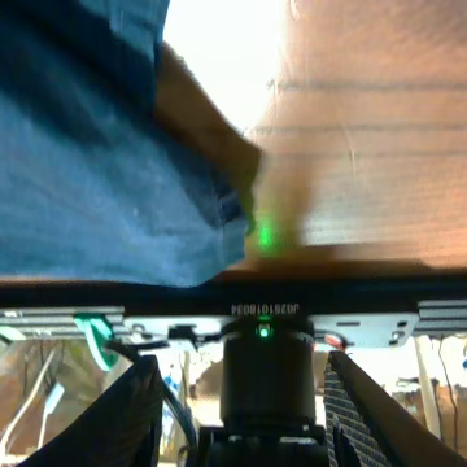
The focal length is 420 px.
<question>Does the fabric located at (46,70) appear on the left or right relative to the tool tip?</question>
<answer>Left.</answer>
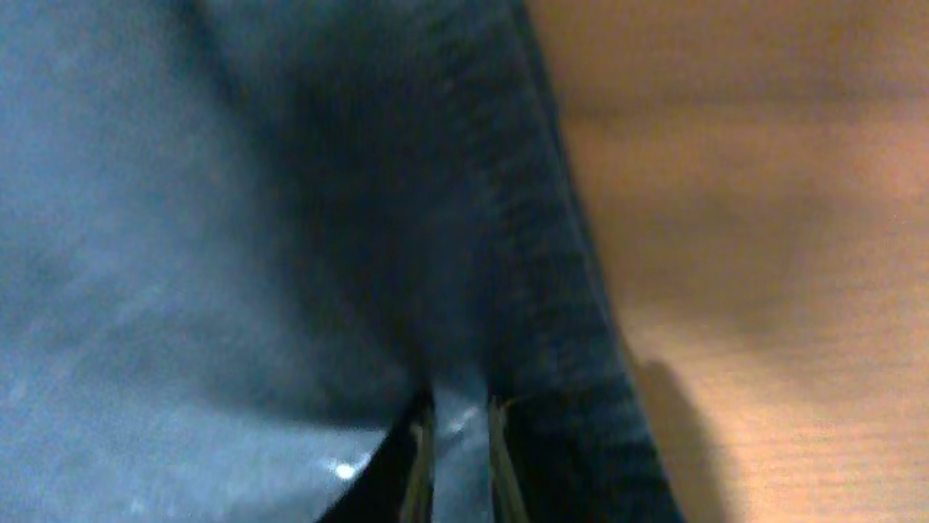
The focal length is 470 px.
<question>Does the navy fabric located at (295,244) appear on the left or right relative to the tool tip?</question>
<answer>Left.</answer>
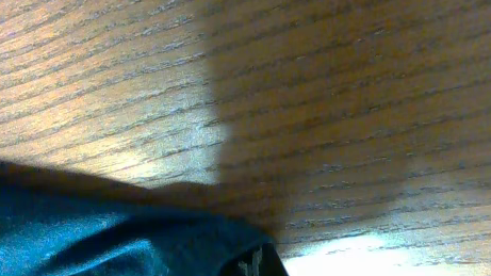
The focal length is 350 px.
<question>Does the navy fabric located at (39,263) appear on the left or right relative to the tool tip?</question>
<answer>Left.</answer>
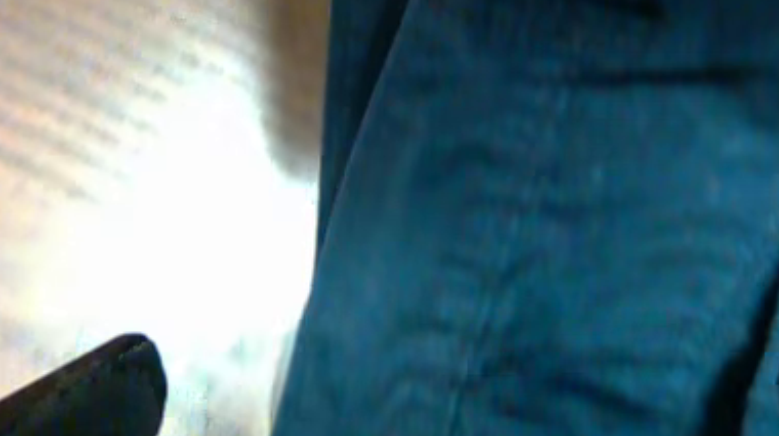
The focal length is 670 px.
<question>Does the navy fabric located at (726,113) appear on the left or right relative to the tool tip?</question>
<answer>Right.</answer>
